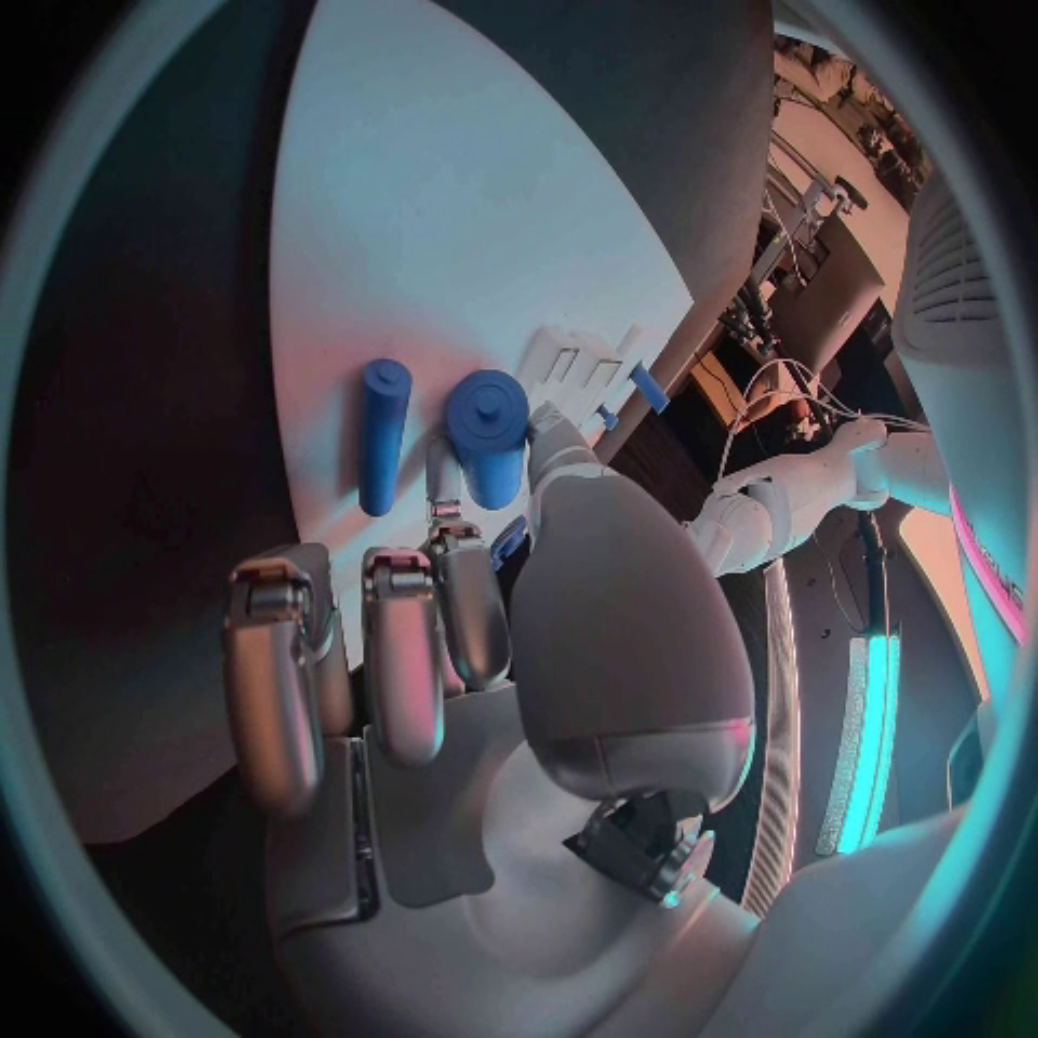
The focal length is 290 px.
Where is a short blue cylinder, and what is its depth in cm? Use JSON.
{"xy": [388, 383], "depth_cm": 7.3}
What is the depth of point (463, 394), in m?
0.116
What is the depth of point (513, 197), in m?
0.068
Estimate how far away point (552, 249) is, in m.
0.094
